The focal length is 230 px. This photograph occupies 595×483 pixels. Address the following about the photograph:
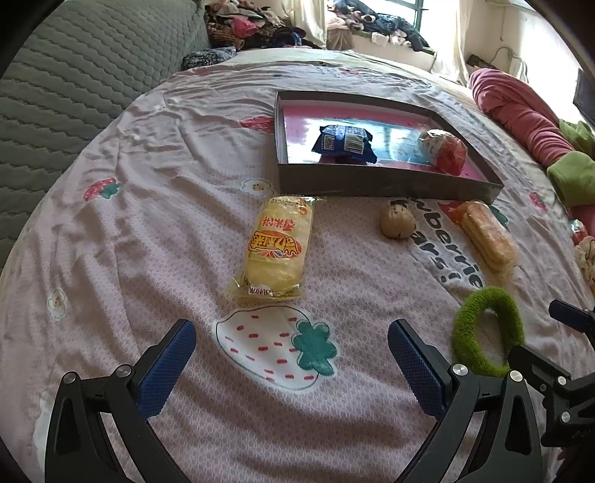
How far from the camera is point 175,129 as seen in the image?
296 millimetres

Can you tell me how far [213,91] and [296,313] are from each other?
0.50m

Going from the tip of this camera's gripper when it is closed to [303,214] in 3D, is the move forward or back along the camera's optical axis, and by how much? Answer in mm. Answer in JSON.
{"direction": "forward", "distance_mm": 34}

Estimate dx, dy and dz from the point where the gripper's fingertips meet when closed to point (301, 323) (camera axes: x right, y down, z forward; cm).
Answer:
(0.5, 0.9, 1.2)

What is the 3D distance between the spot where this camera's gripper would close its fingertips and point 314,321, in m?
0.02

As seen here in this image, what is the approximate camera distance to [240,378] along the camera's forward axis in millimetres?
114

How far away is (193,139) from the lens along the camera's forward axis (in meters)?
0.27

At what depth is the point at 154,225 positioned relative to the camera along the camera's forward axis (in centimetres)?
18.1

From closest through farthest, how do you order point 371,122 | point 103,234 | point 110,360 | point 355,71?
1. point 110,360
2. point 103,234
3. point 371,122
4. point 355,71

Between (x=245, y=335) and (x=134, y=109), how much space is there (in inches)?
22.05

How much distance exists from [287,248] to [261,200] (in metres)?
0.08

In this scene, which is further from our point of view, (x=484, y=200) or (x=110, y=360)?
(x=484, y=200)

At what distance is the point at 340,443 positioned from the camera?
0.09m

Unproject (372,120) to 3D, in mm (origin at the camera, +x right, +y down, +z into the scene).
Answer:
(128, -219, 315)

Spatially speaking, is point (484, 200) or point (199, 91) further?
point (199, 91)

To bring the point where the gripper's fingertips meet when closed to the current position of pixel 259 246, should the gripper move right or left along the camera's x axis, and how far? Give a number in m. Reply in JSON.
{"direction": "left", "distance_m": 0.022}

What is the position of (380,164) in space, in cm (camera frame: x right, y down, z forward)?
(10.2, -10.6, 24.3)

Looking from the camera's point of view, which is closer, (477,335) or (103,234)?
(477,335)

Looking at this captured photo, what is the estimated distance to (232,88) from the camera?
0.39m

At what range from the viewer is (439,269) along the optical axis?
0.16 meters

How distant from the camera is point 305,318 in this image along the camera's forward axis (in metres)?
0.14

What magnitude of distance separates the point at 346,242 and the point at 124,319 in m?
0.18

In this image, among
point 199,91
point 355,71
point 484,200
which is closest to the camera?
point 484,200

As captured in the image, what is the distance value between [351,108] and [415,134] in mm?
120

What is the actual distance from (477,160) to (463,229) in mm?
167

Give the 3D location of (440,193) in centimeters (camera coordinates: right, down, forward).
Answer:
(16.7, -7.0, 21.7)

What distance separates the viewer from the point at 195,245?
0.563 feet
